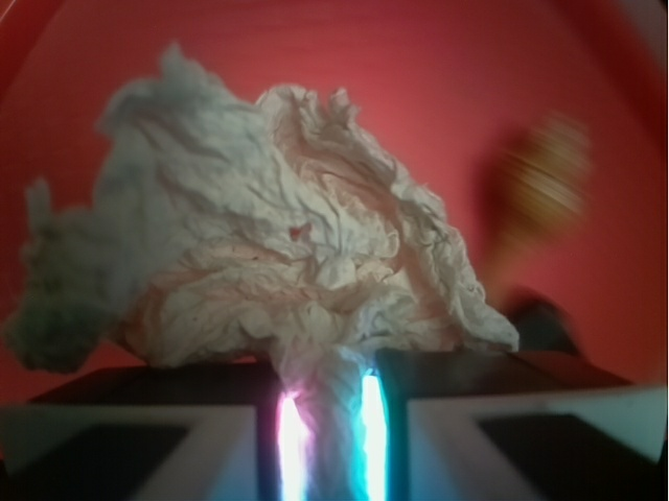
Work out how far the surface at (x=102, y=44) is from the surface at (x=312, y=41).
0.074 m
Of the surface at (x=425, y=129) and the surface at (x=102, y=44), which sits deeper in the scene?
the surface at (x=425, y=129)
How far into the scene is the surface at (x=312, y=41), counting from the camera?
0.125 m
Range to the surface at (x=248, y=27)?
0.119 m
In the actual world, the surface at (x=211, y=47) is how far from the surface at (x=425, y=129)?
0.087 m
